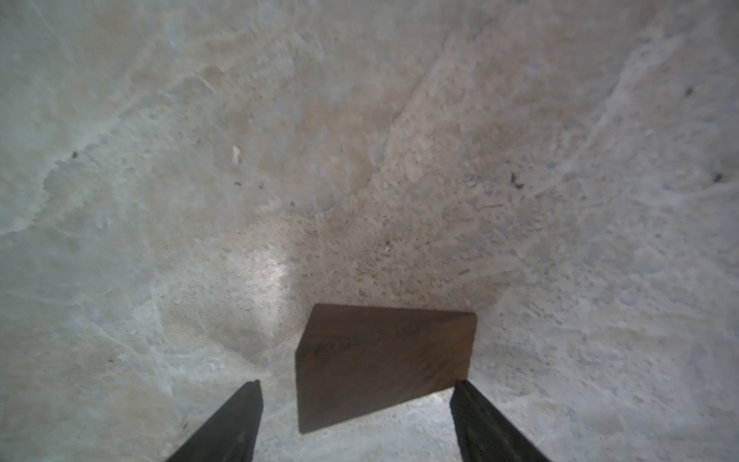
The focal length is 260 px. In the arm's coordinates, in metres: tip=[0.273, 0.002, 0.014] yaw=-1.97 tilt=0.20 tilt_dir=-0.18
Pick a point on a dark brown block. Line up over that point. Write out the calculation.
Dark brown block: at (384, 360)
Going straight down, the gripper lands at: (355, 396)
Offset right in the image ≈ 0.010 m
Offset up in the image ≈ 0.020 m
Image right, in the arm's axes = (cos(yaw), sin(yaw)) = (cos(-1.97), sin(-1.97)) = (-0.389, -0.921)
Image up, in the arm's axes = (-sin(yaw), cos(yaw)) = (0.921, -0.389)
Move = offset right · image right + offset up · image up = 0.010 · (-0.389, -0.921) + 0.020 · (0.921, -0.389) = (0.015, -0.017) m
Target = tip + move = (0.273, 0.002) + (0.015, -0.017) = (0.288, -0.015) m
Length of the move = √(0.015² + (-0.017)²) = 0.023 m
Already lined up (within 0.02 m)? 0.023 ≥ 0.02, so no
